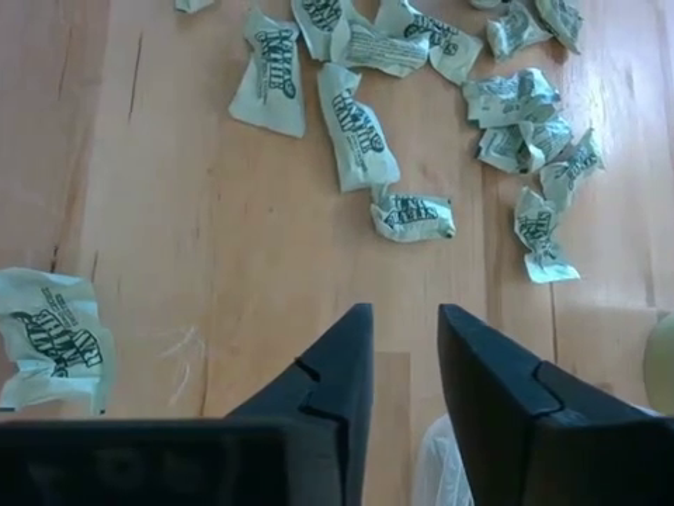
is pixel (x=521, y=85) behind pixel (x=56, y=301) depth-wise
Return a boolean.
True
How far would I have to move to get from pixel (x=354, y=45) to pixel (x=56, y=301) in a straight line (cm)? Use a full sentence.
The actual distance between pixel (x=354, y=45) and pixel (x=56, y=301) is close to 15.7 cm.
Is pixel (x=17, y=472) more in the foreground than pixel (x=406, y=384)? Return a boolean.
True
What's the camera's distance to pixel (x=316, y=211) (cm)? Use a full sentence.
Relative to the camera, pixel (x=316, y=211) sits at a depth of 20.2 cm.
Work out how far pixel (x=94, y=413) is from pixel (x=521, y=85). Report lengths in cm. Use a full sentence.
The segment joining pixel (x=94, y=413) and pixel (x=521, y=85) has a length of 25.0 cm.
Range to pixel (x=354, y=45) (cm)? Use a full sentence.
The camera sees pixel (x=354, y=45) at a depth of 20.8 cm.
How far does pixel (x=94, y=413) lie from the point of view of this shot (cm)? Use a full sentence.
The estimated depth of pixel (x=94, y=413) from the camera is 15.9 cm.
